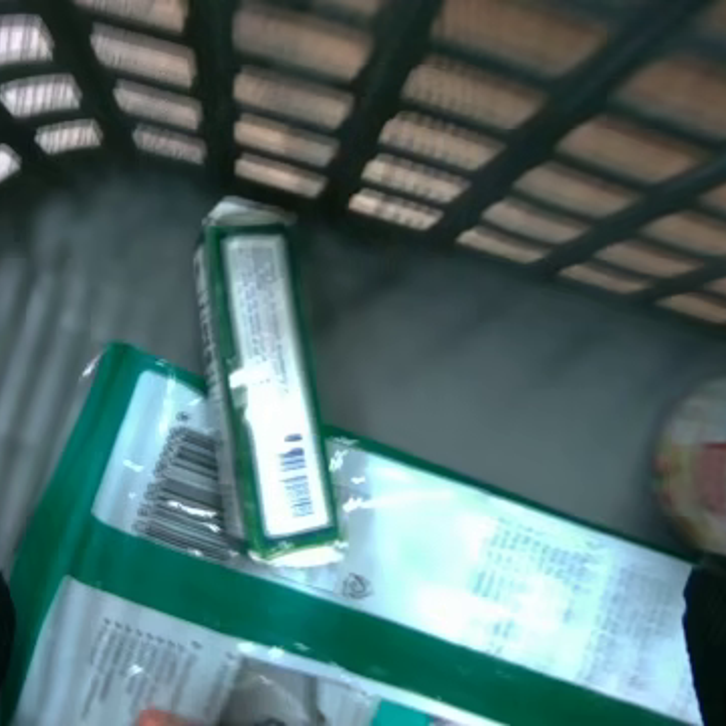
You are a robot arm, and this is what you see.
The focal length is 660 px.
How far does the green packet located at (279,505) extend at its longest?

about 10.3 centimetres

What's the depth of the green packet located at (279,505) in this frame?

about 17.5 centimetres

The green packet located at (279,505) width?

about 2.9 centimetres

